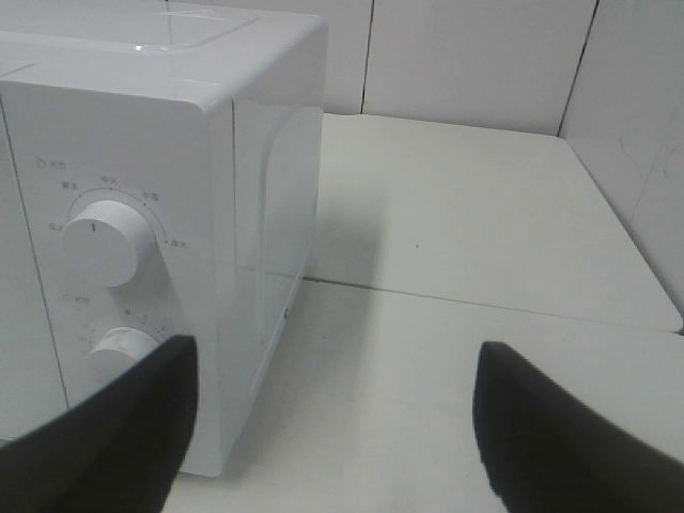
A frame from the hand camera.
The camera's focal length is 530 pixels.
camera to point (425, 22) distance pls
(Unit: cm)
From the viewpoint of this photo, point (425, 22) is 90.5 centimeters away.
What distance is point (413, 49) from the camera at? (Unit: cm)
Seen from the camera, point (413, 49) lies at a depth of 93.0 centimeters.
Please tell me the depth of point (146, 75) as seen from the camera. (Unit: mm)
From the viewpoint of this photo, point (146, 75) is 246 millimeters away.
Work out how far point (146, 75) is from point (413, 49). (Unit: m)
The straight-line distance between point (146, 75) and point (413, 49) is 0.759 meters.
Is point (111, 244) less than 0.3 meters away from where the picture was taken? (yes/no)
Yes.
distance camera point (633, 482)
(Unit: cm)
In this image, the depth of point (633, 482) is roughly 7.1 centimeters.
